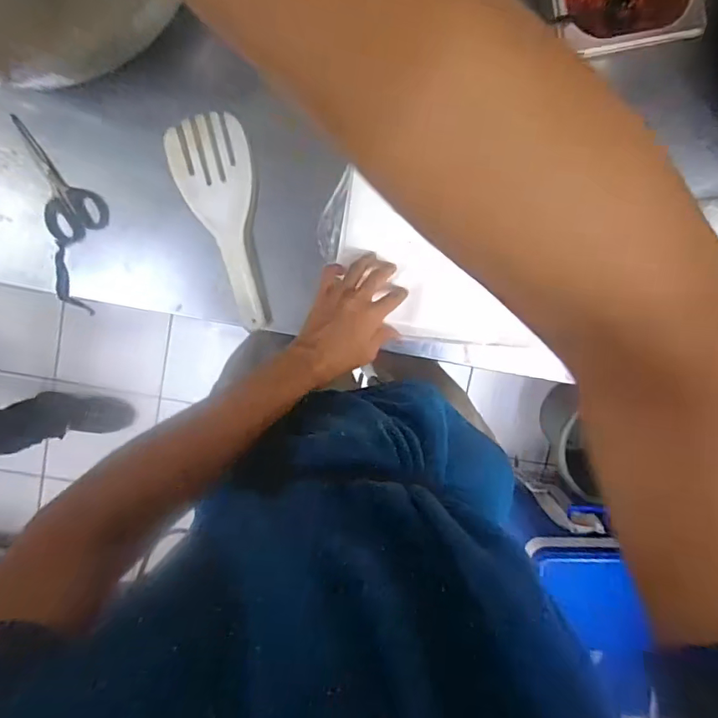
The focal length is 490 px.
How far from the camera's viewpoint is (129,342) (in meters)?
1.55

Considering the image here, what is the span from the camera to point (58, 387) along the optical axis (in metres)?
1.58

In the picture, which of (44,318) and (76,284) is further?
(44,318)

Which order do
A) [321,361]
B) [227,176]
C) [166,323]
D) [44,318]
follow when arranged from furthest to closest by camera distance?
[44,318]
[166,323]
[227,176]
[321,361]

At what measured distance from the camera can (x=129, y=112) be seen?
58.8 cm

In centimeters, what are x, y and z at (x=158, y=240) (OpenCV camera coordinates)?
(-24.8, -15.1, 62.7)

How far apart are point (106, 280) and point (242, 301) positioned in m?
0.17

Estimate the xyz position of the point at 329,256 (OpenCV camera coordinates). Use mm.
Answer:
(-36, -131, 611)

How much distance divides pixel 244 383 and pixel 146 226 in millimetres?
275

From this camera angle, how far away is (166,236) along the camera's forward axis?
62.3 centimetres

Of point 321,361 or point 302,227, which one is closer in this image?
point 321,361

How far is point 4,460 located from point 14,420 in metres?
0.11

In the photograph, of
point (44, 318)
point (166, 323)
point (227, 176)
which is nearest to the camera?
point (227, 176)

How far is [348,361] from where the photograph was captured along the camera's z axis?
1.780 feet

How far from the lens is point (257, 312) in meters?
0.62

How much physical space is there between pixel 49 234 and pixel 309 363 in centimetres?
37.9

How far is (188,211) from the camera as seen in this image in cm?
61.0

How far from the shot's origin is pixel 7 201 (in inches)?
24.44

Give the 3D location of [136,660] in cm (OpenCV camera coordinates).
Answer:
(-11.9, 16.1, 29.3)

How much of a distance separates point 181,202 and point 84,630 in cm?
47.1

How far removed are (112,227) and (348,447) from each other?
16.50 inches

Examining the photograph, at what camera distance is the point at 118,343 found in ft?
5.09

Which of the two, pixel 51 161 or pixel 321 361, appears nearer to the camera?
pixel 321 361
